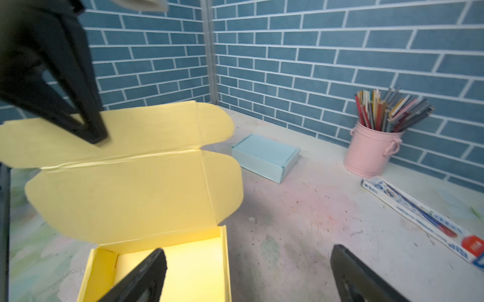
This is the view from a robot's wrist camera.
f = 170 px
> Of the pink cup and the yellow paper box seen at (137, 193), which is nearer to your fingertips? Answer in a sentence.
My pick is the yellow paper box.
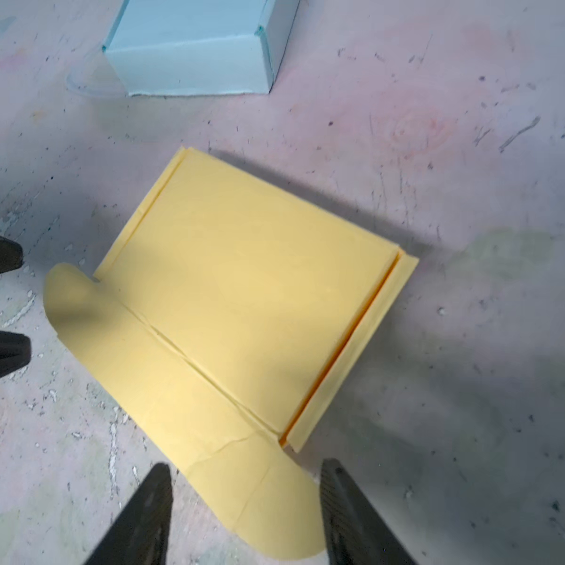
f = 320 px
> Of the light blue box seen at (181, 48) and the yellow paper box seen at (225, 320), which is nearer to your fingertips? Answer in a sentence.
My pick is the yellow paper box.
